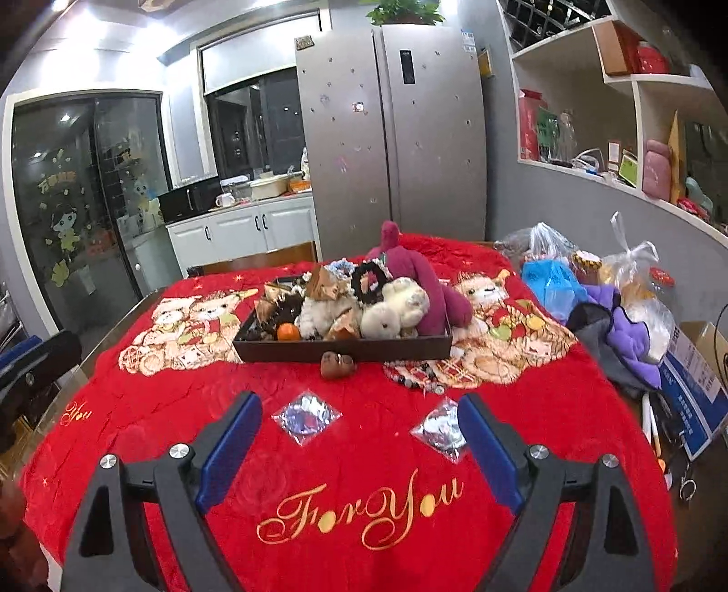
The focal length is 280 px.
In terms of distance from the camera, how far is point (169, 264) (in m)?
2.07

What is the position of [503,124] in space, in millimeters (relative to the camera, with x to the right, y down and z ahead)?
(679, -891, 959)

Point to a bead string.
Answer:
[419, 378]

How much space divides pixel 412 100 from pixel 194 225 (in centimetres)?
173.6

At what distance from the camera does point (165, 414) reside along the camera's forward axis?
0.31 m

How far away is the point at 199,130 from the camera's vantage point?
1705mm

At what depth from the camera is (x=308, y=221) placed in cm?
180.1

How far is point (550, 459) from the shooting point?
0.205 feet

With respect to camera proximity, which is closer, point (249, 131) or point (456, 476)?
point (456, 476)

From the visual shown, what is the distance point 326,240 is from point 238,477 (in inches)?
53.03

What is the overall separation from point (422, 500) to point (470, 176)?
1.41m

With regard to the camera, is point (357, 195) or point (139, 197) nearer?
point (357, 195)

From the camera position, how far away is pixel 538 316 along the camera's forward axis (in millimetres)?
392

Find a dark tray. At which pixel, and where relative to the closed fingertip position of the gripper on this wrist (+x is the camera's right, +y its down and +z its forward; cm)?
(341, 350), offset (-2.3, 1.2, 24.1)

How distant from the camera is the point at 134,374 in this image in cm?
38.6

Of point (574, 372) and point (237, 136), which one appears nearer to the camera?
point (574, 372)

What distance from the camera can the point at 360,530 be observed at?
0.19 m

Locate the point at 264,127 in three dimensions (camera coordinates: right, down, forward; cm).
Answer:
(-77.3, -153.2, 182.5)

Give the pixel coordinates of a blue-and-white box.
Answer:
(691, 373)

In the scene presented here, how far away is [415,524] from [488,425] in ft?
0.58
